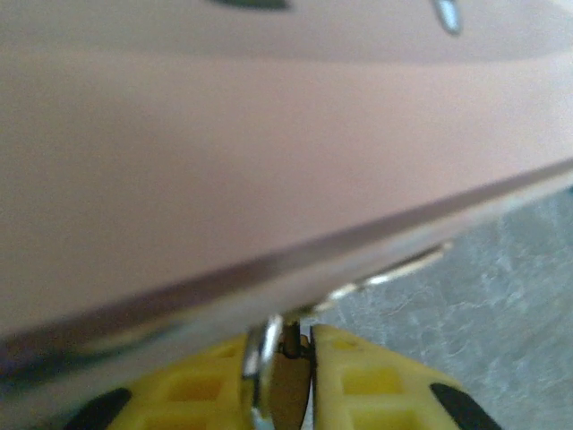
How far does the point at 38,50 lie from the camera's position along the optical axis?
0.298ft

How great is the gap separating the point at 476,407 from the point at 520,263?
17.5 cm

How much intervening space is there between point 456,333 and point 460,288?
0.021 metres

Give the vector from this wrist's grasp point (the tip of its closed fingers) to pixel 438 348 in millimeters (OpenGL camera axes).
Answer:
(67, -23, -59)

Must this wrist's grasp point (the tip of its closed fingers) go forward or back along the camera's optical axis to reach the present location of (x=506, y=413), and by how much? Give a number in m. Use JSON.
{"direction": "forward", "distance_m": 0.077}

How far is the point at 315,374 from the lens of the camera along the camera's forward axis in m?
0.068

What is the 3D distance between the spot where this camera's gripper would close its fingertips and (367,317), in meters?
0.052

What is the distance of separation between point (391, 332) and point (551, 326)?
0.443ft

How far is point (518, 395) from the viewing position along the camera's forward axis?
0.179 meters

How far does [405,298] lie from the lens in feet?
0.480

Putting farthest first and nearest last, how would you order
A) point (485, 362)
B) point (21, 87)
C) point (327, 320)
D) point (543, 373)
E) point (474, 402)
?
point (543, 373)
point (485, 362)
point (327, 320)
point (21, 87)
point (474, 402)

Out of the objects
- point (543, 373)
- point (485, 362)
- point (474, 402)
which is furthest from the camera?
point (543, 373)

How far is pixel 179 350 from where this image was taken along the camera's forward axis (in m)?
0.097

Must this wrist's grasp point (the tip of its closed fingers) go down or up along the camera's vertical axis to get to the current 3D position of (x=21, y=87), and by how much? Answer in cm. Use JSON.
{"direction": "up", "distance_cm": 6.7}

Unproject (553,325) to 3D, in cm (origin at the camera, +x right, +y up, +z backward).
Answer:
(16.1, -6.5, -20.7)

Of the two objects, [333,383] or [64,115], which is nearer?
[333,383]

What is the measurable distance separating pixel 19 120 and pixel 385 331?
5.36 inches

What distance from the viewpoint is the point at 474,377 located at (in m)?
0.162

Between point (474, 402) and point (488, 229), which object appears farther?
point (488, 229)

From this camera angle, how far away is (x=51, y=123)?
0.293ft

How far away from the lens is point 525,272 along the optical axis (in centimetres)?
20.0

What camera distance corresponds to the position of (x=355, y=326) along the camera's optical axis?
131mm

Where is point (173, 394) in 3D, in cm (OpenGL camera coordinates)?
(-2.1, -3.4, -6.6)

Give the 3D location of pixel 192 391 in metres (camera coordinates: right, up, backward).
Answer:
(-0.018, -0.036, -0.072)

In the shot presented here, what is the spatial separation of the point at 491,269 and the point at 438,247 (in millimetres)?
44
